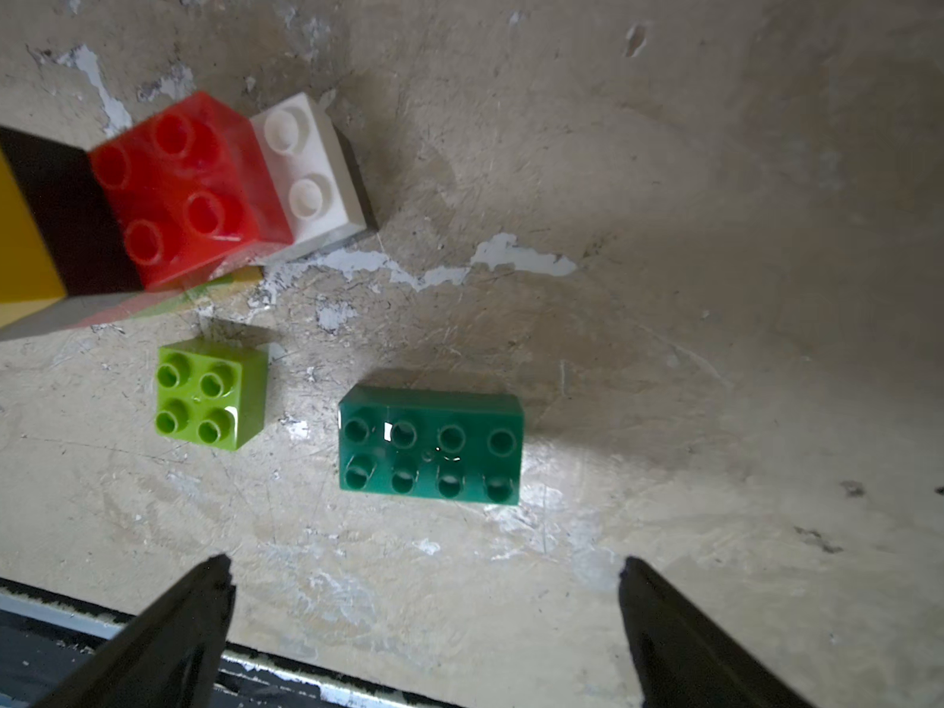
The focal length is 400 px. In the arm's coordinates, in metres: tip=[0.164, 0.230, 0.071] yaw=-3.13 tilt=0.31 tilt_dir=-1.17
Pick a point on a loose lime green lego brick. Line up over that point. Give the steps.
Loose lime green lego brick: pixel (210, 395)
Going straight down, the gripper lands at: (434, 490)
Error right in the image: about -0.079 m
Error up in the image: about 0.028 m
Image right, in the arm's axes = (cos(yaw), sin(yaw)) = (cos(-3.13), sin(-3.13)) = (-1.000, -0.012)
Image up, in the arm's axes = (-sin(yaw), cos(yaw)) = (0.012, -1.000)
Move = error right * image right + error up * image up = -0.079 * (-1.000, -0.012) + 0.028 * (0.012, -1.000) = (0.079, -0.027) m
New position = tip + move = (0.164, 0.230) + (0.079, -0.027) = (0.243, 0.203) m
Distance to move = sqrt(0.079^2 + (-0.027)^2) = 0.083 m
Already lined up (within 0.02 m)? 0.083 >= 0.02, so no
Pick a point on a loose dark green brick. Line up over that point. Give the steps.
Loose dark green brick: pixel (430, 446)
Going straight down, the gripper lands at: (434, 490)
Error right in the image: about -0.002 m
Error up in the image: about 0.013 m
Image right, in the arm's axes = (cos(yaw), sin(yaw)) = (cos(-3.13), sin(-3.13)) = (-1.000, -0.012)
Image up, in the arm's axes = (-sin(yaw), cos(yaw)) = (0.012, -1.000)
Move = error right * image right + error up * image up = -0.002 * (-1.000, -0.012) + 0.013 * (0.012, -1.000) = (0.002, -0.013) m
New position = tip + move = (0.164, 0.230) + (0.002, -0.013) = (0.166, 0.217) m
Distance to move = sqrt(0.002^2 + (-0.013)^2) = 0.013 m
Already lined up (within 0.02 m)? 0.013 < 0.02, so yes
